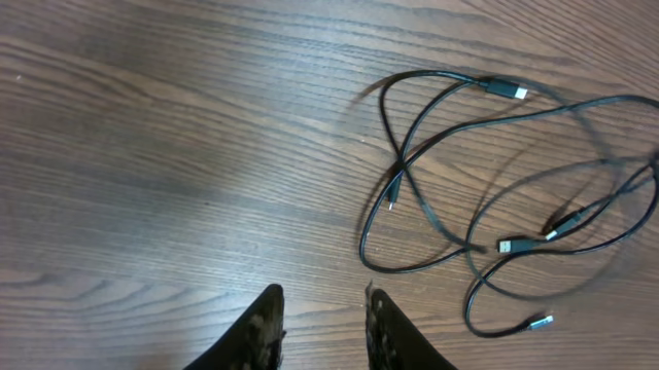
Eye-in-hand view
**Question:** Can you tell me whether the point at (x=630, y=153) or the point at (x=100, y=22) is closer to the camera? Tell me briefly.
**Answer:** The point at (x=100, y=22).

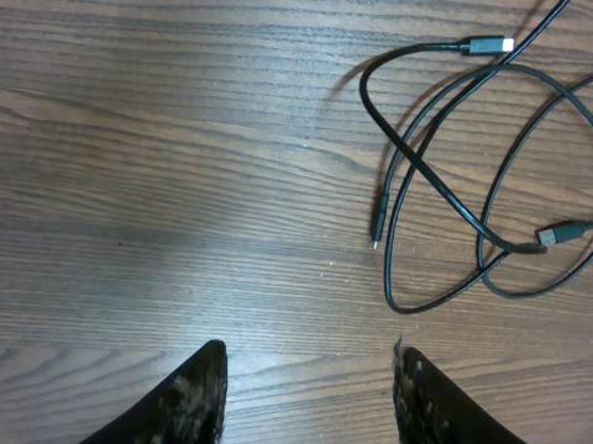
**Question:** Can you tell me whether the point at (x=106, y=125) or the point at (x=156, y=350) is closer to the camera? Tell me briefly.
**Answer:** The point at (x=106, y=125).

